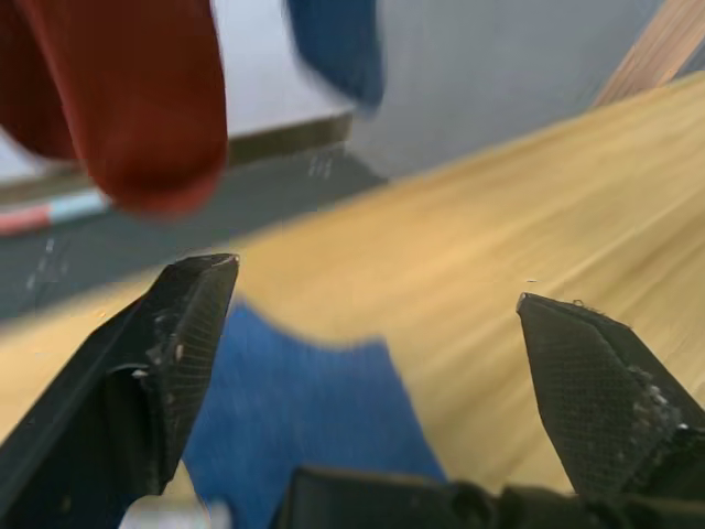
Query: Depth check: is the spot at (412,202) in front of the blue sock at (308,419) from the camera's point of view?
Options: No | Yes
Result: No
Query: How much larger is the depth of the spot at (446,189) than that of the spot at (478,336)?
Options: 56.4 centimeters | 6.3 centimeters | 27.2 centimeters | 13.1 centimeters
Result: 6.3 centimeters
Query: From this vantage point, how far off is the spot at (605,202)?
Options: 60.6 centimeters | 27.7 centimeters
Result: 27.7 centimeters
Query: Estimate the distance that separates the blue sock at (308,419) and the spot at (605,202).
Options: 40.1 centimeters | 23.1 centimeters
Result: 23.1 centimeters
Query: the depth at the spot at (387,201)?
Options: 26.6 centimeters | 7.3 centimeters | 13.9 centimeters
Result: 26.6 centimeters
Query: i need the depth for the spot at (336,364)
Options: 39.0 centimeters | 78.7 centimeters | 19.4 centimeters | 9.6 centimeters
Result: 19.4 centimeters
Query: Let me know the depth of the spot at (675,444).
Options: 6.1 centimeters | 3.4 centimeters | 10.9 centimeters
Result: 6.1 centimeters
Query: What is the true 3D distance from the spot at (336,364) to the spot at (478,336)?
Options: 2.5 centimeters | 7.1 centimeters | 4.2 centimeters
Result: 7.1 centimeters
